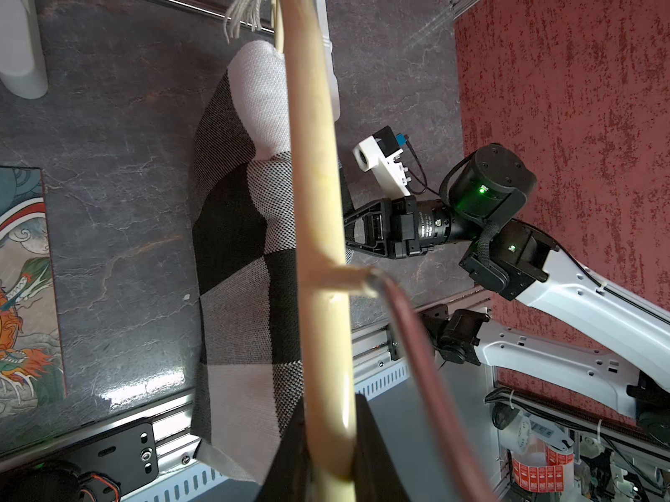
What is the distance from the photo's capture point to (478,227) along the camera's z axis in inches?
13.41

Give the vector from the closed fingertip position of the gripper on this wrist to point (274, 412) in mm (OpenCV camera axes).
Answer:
(-34, 38, 69)

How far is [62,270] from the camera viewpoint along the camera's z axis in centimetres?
30.2

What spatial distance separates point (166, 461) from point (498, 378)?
0.84m

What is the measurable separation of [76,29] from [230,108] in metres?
0.28

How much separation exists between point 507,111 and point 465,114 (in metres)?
0.11

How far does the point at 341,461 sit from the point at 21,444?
406 millimetres

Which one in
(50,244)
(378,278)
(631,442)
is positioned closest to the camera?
(378,278)

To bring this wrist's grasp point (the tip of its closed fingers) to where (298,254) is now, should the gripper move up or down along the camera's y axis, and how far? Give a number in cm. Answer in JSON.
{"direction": "up", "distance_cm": 4.9}

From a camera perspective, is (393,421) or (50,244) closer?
(50,244)

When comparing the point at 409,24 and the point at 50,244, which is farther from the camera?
the point at 409,24

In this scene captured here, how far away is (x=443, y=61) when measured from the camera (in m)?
0.71

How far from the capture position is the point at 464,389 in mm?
726

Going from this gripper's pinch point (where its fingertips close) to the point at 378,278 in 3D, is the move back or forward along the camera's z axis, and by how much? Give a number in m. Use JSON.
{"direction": "back", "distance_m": 0.033}

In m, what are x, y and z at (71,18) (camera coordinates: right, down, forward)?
(-0.296, -0.245, 0.309)

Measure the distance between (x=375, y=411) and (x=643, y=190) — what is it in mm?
658

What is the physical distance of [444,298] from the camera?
2.283 ft

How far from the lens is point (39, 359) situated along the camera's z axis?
289 millimetres

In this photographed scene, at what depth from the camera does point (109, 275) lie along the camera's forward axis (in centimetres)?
32.4

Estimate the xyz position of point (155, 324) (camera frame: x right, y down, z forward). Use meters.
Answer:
(-0.224, 0.086, 0.350)

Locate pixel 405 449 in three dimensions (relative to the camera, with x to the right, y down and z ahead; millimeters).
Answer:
(148, 392, 598)

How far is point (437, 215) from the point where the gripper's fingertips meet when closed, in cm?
28.8

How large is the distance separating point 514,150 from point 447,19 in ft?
1.19

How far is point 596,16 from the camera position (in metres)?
0.57

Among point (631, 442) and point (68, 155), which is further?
point (631, 442)

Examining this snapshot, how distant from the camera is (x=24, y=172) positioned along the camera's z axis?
0.28m

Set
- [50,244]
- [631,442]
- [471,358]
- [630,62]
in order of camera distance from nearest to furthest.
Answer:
[50,244]
[471,358]
[630,62]
[631,442]
